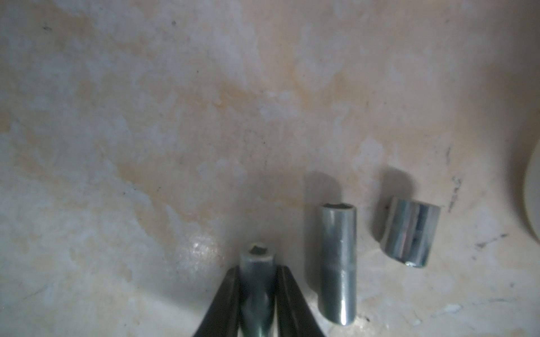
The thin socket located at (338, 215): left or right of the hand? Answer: right
